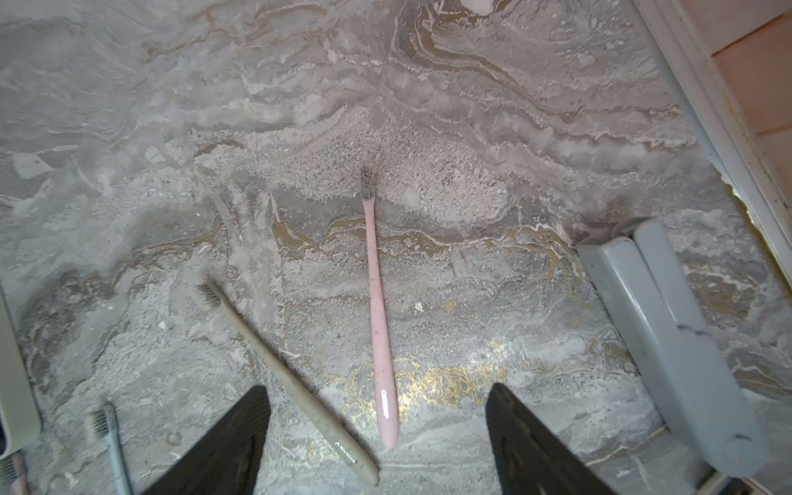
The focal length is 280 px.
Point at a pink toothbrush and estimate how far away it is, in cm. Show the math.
Position in the image: (380, 346)
Edges: (370, 168), (389, 449)
Apparent size = √((389 − 370)² + (449 − 168)²) = 282 px
True size ≈ 18.9 cm
Depth = focal length × true size / apparent size = 280 × 18.9 / 282 = 18.8 cm
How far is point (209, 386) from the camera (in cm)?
21.6
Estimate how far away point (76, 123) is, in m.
0.22
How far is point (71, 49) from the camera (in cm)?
21.5
